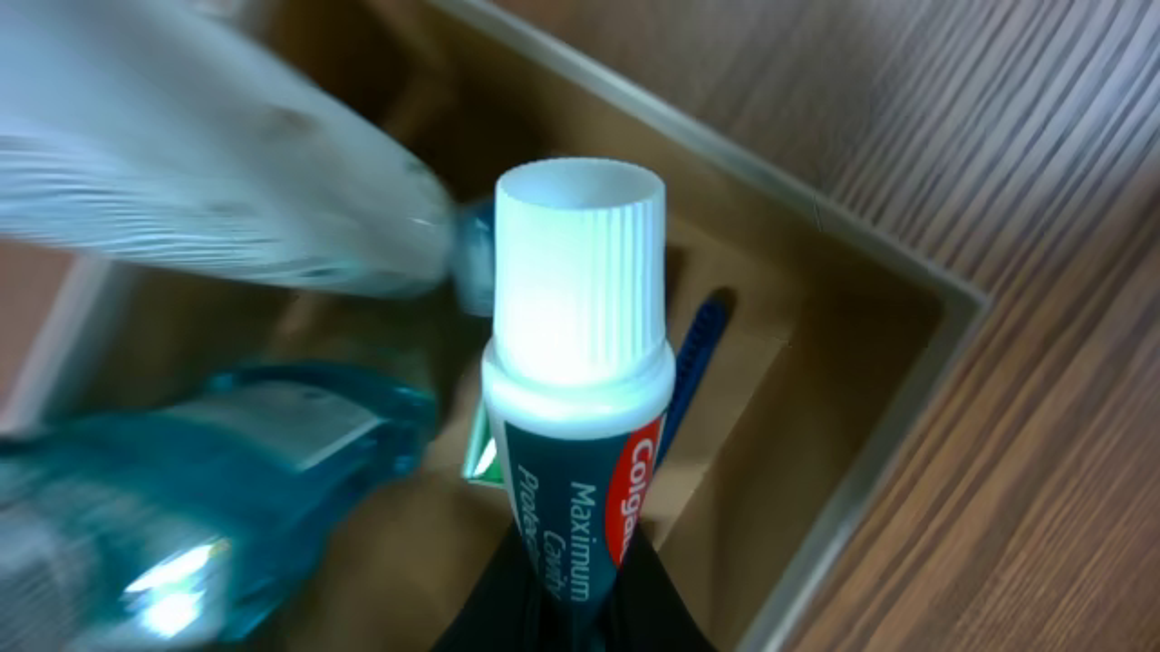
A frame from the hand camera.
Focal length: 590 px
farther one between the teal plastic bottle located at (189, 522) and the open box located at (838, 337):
the open box
